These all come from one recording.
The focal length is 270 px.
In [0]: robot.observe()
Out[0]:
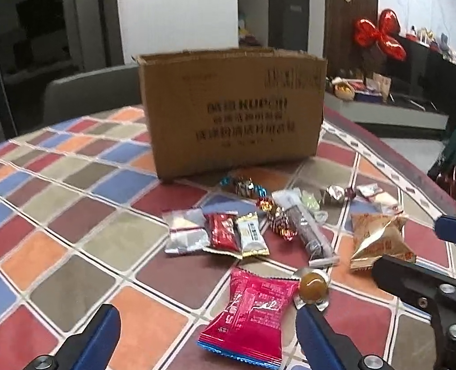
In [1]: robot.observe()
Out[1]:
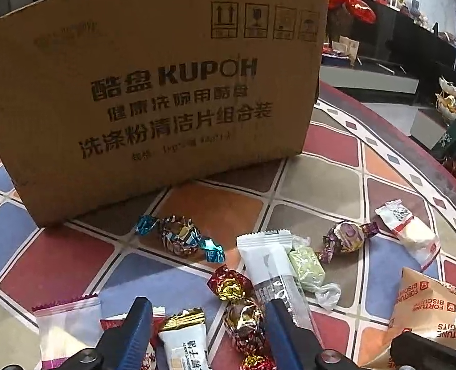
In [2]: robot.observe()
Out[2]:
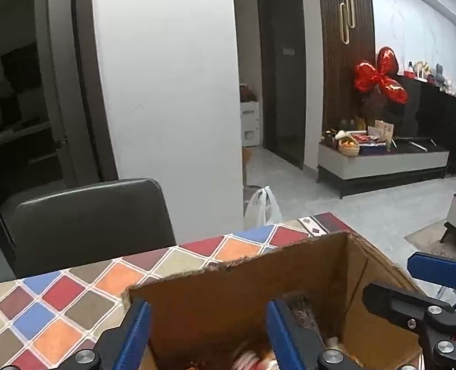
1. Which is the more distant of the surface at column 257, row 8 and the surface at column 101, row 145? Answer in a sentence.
The surface at column 257, row 8 lies farther out.
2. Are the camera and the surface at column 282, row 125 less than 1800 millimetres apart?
No
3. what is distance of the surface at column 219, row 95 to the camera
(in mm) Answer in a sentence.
Its depth is about 1194 millimetres.
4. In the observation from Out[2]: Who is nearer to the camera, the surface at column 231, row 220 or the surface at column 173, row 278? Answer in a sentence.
Pretty sure it's the surface at column 173, row 278.
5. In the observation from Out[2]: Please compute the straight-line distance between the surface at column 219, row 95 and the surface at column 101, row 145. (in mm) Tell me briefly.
Estimated: 559 millimetres.
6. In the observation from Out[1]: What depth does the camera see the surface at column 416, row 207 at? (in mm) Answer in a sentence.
The camera is 212 millimetres from the surface at column 416, row 207.
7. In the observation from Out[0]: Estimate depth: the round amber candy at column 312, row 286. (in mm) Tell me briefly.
196 millimetres from the camera.
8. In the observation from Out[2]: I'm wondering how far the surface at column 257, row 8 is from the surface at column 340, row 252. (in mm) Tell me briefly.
About 3420 millimetres.
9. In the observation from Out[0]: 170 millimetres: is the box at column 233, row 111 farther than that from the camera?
Yes
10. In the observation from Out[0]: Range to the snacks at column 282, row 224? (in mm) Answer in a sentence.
The snacks at column 282, row 224 sit about 258 millimetres away.
